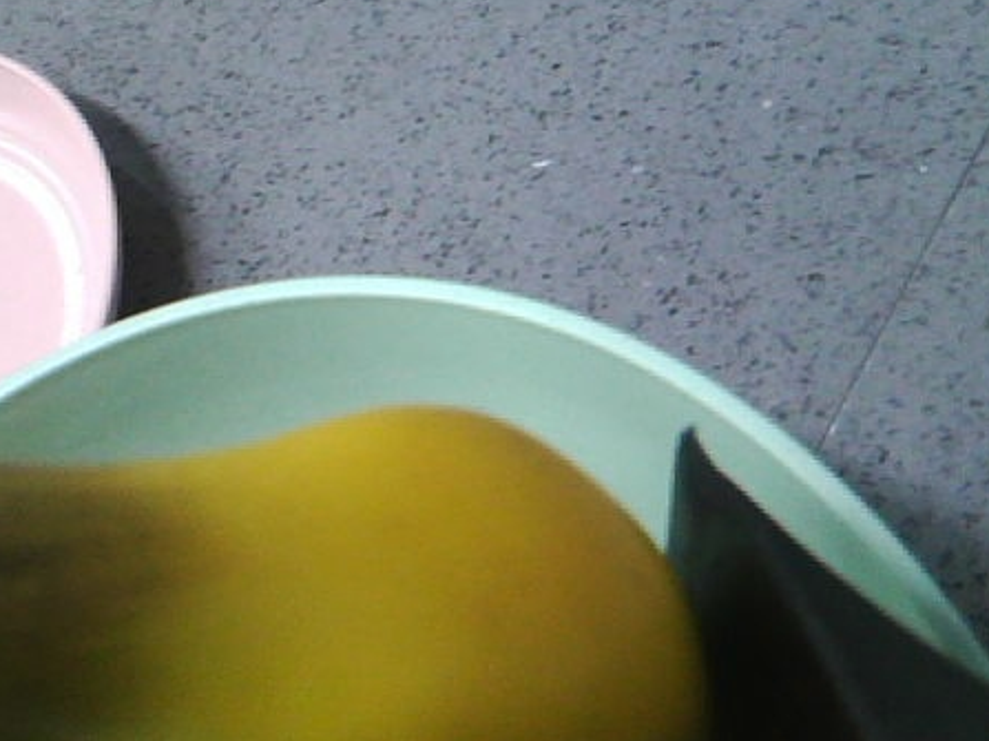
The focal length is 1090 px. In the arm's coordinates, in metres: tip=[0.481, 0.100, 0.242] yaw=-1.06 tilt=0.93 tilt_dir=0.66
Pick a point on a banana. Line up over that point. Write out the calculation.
Banana: pixel (372, 616)
Where the gripper would land: (474, 563)
Offset right in the image: about 0.002 m
Offset up in the image: about -0.016 m
Image right, in the arm's axes = (cos(yaw), sin(yaw)) = (cos(-1.06), sin(-1.06)) = (0.489, -0.872)
Image up, in the arm's axes = (-sin(yaw), cos(yaw)) = (0.872, 0.489)
Move = offset right * image right + offset up * image up = 0.002 * (0.489, -0.872) + (-0.016) * (0.872, 0.489) = (-0.013, -0.010) m
New position = tip + move = (0.481, 0.100) + (-0.013, -0.010) = (0.468, 0.090) m
Length of the move = sqrt((-0.013)^2 + (-0.010)^2) = 0.016 m
Already lined up (within 0.02 m)? 0.016 < 0.02, so yes
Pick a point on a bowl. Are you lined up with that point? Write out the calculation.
Bowl: pixel (255, 361)
Where the gripper would land: (474, 563)
Offset right in the image: about -0.046 m
Offset up in the image: about 0.050 m
Image right, in the arm's axes = (cos(yaw), sin(yaw)) = (cos(-1.06), sin(-1.06)) = (0.489, -0.872)
Image up, in the arm's axes = (-sin(yaw), cos(yaw)) = (0.872, 0.489)
Move = offset right * image right + offset up * image up = -0.046 * (0.489, -0.872) + 0.050 * (0.872, 0.489) = (0.021, 0.065) m
New position = tip + move = (0.481, 0.100) + (0.021, 0.065) = (0.502, 0.165) m
Length of the move = sqrt(0.021^2 + 0.065^2) = 0.068 m
Lined up (within 0.02 m)? 0.068 >= 0.02, so no
